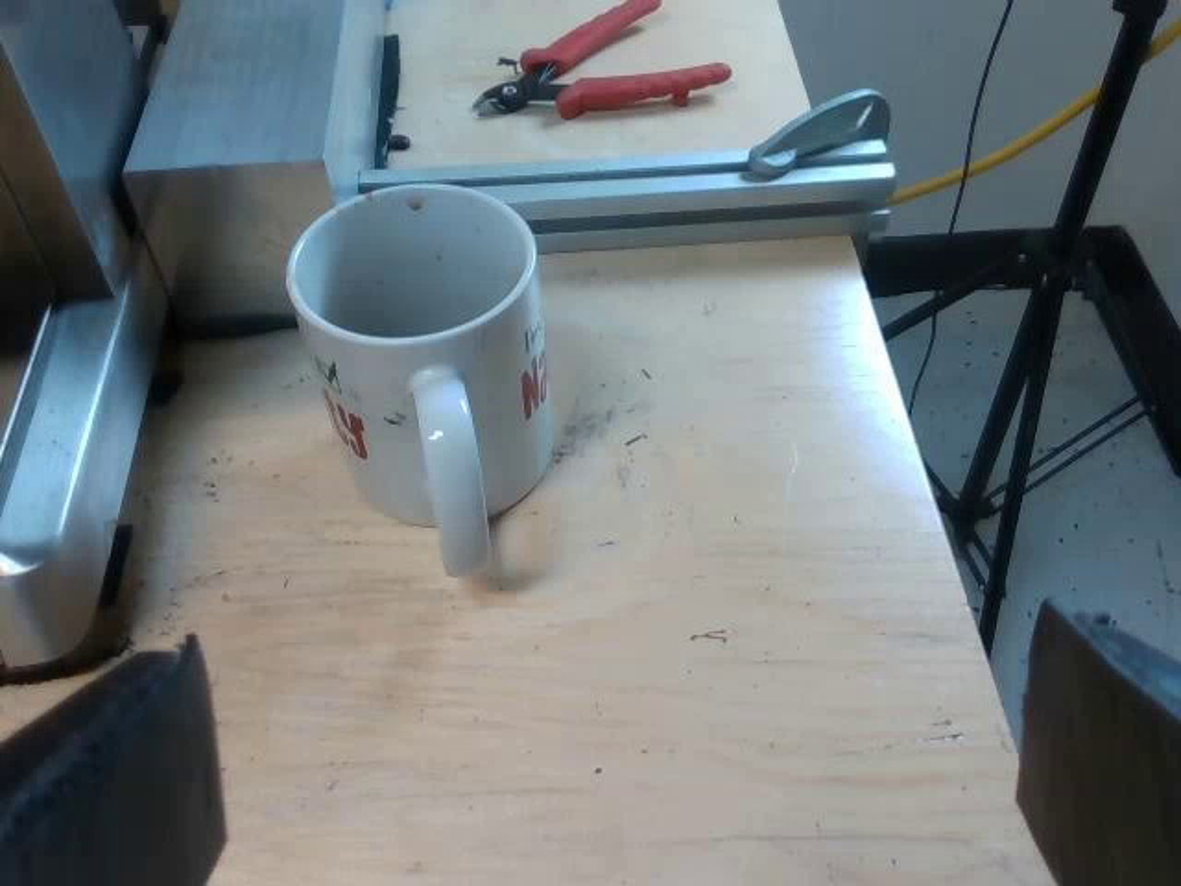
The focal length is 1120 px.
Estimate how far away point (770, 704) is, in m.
0.371
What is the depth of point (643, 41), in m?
0.660
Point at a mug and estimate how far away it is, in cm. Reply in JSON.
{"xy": [416, 351], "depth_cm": 35.8}
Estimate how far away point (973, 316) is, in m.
1.684
